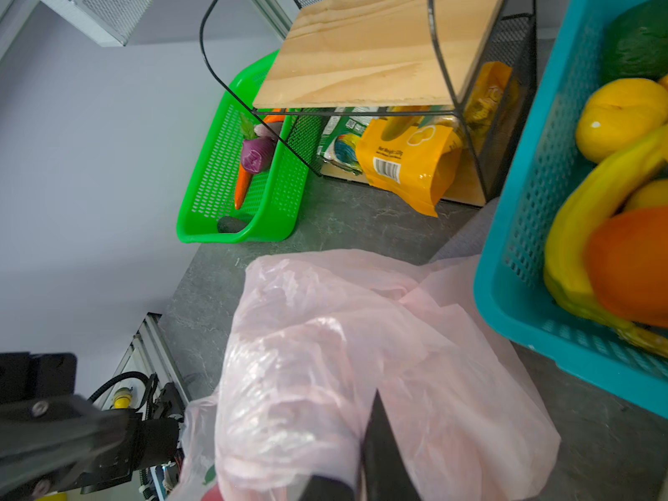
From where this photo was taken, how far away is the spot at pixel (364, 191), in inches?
17.3 inches.

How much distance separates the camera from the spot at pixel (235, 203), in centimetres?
Roughly 63.0 centimetres.

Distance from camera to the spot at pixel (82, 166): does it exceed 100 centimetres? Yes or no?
No.

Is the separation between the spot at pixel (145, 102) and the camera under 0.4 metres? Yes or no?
No.

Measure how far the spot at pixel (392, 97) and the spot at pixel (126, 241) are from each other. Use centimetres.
Best guess: 64.2 centimetres.

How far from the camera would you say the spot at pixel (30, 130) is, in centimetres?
Depth: 50.1 centimetres.

